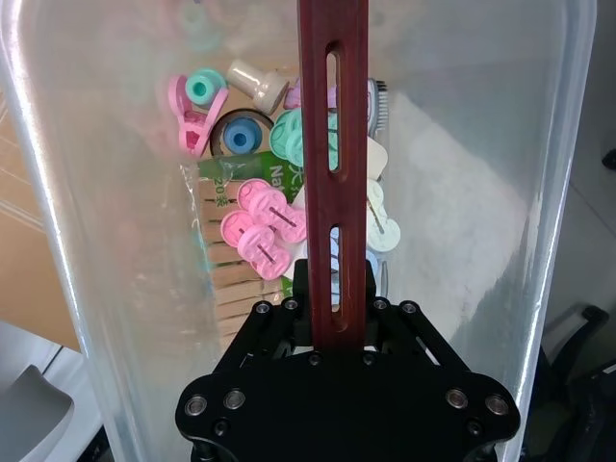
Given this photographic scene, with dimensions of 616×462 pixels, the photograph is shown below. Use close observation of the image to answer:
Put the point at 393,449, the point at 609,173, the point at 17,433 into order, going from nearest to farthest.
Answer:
the point at 393,449 < the point at 17,433 < the point at 609,173

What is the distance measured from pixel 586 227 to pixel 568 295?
0.777ft

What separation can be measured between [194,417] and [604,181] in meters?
1.376

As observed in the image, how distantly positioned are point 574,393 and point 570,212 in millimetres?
520

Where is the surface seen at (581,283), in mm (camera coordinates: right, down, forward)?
(900, 170, 1220)

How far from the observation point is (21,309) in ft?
1.584

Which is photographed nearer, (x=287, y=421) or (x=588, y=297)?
(x=287, y=421)

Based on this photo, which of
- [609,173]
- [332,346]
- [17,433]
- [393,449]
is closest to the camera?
[393,449]

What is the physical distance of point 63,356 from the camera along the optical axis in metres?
0.635

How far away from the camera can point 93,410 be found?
0.692 m

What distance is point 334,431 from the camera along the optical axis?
10.1 cm

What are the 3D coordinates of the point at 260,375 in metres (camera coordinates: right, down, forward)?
(-0.014, 0.045, 0.117)

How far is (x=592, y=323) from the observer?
46.97 inches

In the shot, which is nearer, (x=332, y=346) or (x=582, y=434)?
(x=332, y=346)

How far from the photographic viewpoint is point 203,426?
10.3 cm

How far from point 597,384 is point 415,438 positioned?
1.018m

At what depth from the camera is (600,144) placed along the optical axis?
1071 millimetres

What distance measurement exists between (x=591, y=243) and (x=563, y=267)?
11.1 cm

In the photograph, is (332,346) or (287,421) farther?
(332,346)

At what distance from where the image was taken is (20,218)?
1.443 ft

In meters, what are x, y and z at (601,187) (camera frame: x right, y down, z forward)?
(0.879, -0.132, 1.114)

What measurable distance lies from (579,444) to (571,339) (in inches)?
19.64

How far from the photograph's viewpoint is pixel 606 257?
1.202 m
